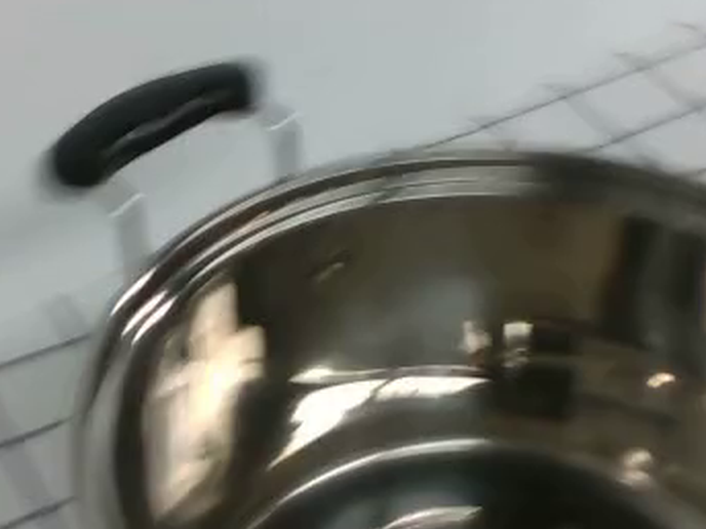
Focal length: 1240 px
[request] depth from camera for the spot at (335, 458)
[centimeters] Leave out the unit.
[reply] 44.5
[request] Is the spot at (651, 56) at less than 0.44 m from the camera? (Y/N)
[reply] N
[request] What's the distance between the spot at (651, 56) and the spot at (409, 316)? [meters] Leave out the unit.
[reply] 0.397
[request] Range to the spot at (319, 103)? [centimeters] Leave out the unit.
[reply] 57.1
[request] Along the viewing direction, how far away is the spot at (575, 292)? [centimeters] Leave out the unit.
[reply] 41.9
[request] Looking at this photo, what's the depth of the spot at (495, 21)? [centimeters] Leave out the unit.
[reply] 60.7
